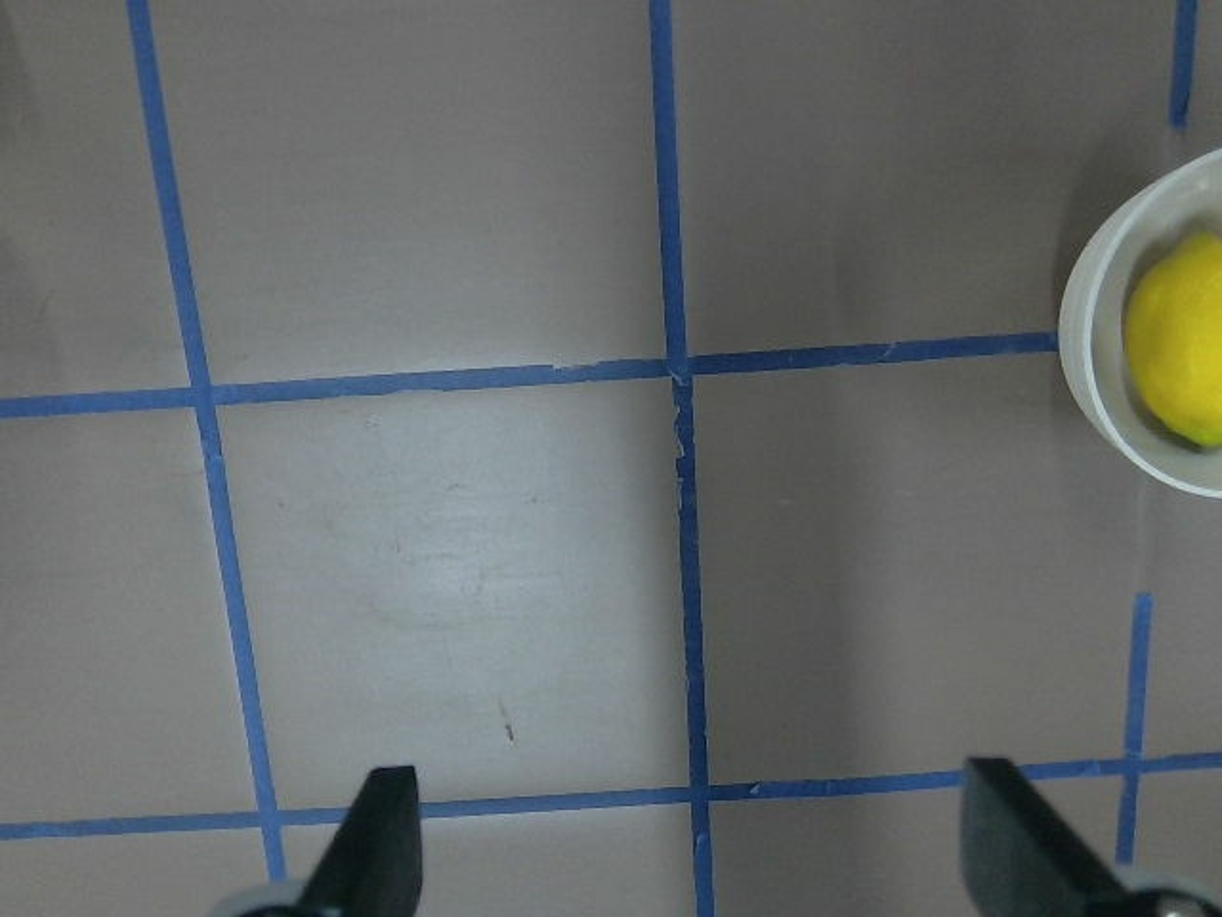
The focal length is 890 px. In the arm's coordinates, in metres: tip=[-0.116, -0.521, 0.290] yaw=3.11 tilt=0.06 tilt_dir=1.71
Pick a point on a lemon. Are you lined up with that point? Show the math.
Lemon: pixel (1173, 325)
Going straight down, the gripper lands at: (638, 474)
Error right in the image ≈ 0.237 m
Error up in the image ≈ 0.073 m
Image right, in the arm's axes = (cos(yaw), sin(yaw)) = (cos(3.11), sin(3.11)) = (-1.000, 0.032)
Image up, in the arm's axes = (-sin(yaw), cos(yaw)) = (-0.032, -1.000)
Move = error right · image right + error up · image up = 0.237 · (-1.000, 0.032) + 0.073 · (-0.032, -1.000) = (-0.239, -0.065) m
Goal = tip + move = (-0.116, -0.521) + (-0.239, -0.065) = (-0.355, -0.586) m
Length of the move = √((-0.239)² + (-0.065)²) = 0.248 m
Lined up (within 0.02 m)? 0.248 ≥ 0.02, so no
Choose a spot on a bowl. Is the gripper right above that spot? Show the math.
Bowl: pixel (1180, 205)
Going straight down, the gripper lands at: (638, 474)
Error right in the image ≈ 0.262 m
Error up in the image ≈ 0.128 m
Image right, in the arm's axes = (cos(yaw), sin(yaw)) = (cos(3.11), sin(3.11)) = (-1.000, 0.032)
Image up, in the arm's axes = (-sin(yaw), cos(yaw)) = (-0.032, -1.000)
Move = error right · image right + error up · image up = 0.262 · (-1.000, 0.032) + 0.128 · (-0.032, -1.000) = (-0.266, -0.120) m
Goal = tip + move = (-0.116, -0.521) + (-0.266, -0.120) = (-0.382, -0.641) m
Length of the move = √((-0.266)² + (-0.120)²) = 0.292 m
Lined up (within 0.02 m)? 0.292 ≥ 0.02, so no
